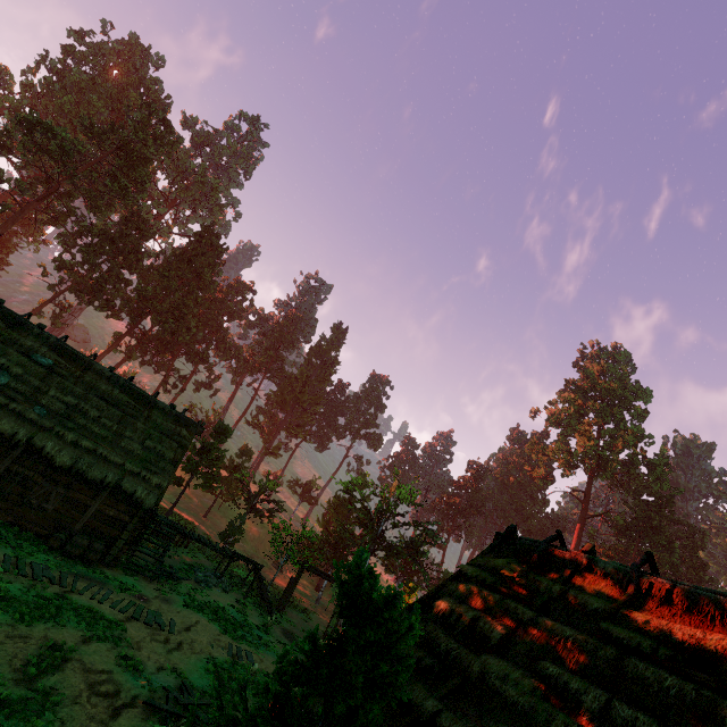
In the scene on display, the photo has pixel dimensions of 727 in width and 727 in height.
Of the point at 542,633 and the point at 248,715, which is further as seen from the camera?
the point at 542,633

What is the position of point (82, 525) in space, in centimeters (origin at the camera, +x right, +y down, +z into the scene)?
(-1314, 756, 1698)

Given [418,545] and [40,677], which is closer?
[40,677]

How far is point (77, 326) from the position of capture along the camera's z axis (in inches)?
2721

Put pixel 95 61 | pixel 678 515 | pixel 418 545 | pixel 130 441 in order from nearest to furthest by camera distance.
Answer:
pixel 130 441
pixel 418 545
pixel 95 61
pixel 678 515

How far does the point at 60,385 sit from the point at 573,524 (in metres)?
77.2

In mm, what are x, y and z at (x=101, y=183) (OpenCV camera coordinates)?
(-32009, -22010, 44438)

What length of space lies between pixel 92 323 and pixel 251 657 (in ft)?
284

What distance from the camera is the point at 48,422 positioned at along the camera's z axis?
17016mm

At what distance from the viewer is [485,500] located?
211 feet

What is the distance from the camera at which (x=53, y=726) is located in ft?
26.2

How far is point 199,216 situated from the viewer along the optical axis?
59.8 meters

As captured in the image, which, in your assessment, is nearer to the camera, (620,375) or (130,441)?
(130,441)

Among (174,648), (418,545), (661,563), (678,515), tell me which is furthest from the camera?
(678,515)

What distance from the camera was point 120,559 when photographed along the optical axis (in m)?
18.4

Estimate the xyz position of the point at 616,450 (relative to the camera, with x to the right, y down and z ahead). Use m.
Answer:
(33.83, 11.63, 48.66)

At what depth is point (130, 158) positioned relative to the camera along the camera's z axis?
42.3 m

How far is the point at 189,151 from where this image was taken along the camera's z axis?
6138 cm

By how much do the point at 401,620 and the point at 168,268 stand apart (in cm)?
4787

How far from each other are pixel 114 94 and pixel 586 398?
3523 inches

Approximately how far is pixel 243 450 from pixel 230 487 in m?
4.75

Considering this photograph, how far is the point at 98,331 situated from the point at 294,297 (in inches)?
1746

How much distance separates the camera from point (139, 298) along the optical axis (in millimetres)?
41500
